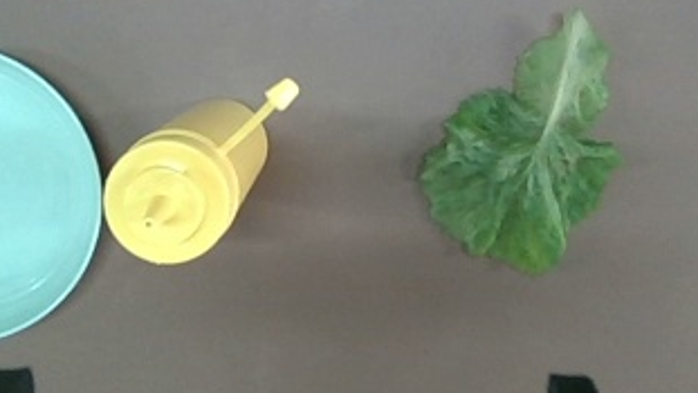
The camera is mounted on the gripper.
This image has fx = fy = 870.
**Question:** What is the real-world size of the leaf located at (515, 176) at its longest? Answer in a sentence.
**Answer:** It comes to about 16.2 centimetres.

**Question:** Hey, how wide's the leaf located at (515, 176)? Tell me briefly.
**Answer:** Approximately 10.6 centimetres.

**Question:** Which object, the leaf located at (515, 176) or the yellow squeeze bottle located at (176, 194), has more distance to the camera? Answer in a sentence.
**Answer:** The leaf is the more distant one.

